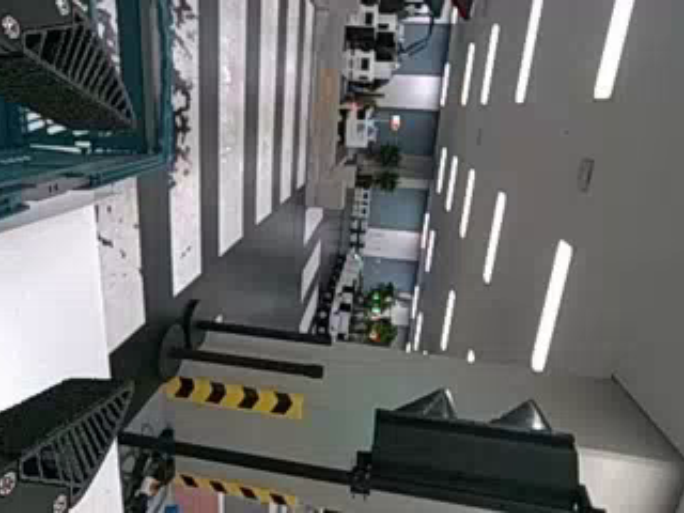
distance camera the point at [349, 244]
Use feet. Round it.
48
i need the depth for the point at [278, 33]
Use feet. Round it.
14
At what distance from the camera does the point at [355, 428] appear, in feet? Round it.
8
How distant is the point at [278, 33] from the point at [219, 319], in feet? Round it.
9
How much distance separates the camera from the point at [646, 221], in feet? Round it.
10
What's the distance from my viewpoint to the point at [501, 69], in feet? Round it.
23
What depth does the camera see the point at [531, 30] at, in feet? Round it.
19
